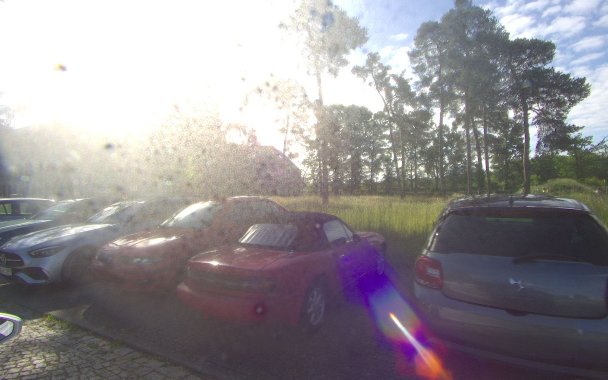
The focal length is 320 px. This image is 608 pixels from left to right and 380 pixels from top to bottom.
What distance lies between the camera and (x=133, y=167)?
34653 mm

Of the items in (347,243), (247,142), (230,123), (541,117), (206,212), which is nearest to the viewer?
(347,243)

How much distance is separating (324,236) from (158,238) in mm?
2640

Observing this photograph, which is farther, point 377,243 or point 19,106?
point 19,106

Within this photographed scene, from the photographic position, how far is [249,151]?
1576 cm

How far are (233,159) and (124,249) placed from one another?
12.8 meters

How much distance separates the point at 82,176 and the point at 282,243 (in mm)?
63830

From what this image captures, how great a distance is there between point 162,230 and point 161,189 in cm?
6793

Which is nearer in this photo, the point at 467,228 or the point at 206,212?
the point at 467,228

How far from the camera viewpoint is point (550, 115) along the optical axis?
3950 cm

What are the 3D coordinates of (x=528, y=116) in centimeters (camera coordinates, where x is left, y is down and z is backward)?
(-2542, -802, -3623)

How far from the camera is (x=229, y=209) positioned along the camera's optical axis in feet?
19.3

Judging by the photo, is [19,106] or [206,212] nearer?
[206,212]

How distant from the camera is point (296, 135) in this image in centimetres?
5629

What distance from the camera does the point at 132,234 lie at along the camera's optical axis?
532 cm

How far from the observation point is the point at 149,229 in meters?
5.48

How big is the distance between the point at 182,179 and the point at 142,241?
2443 centimetres

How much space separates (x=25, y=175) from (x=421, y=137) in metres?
79.2

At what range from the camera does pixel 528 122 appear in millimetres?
38215

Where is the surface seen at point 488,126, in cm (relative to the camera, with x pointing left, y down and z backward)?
(-2481, -820, -4328)

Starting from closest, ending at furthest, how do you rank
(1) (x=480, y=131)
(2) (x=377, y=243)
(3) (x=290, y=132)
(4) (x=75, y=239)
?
(2) (x=377, y=243) < (4) (x=75, y=239) < (1) (x=480, y=131) < (3) (x=290, y=132)

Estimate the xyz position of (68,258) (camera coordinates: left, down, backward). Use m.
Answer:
(3.95, 1.11, -5.42)

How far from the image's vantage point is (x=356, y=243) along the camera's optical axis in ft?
14.7
